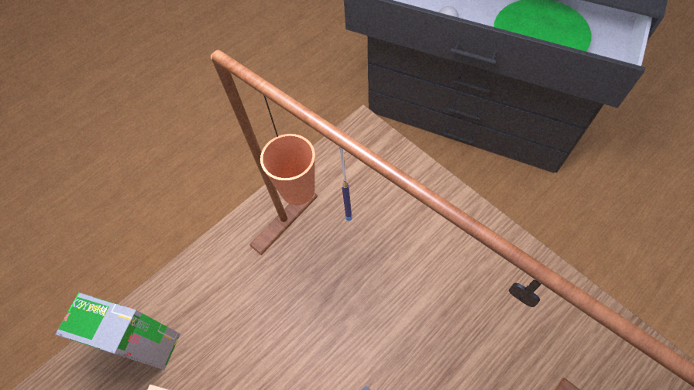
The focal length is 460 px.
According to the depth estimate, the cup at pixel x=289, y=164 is 614mm from the camera.
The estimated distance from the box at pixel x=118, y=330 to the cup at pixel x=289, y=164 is 335mm.
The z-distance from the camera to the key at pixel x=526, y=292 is 416mm.
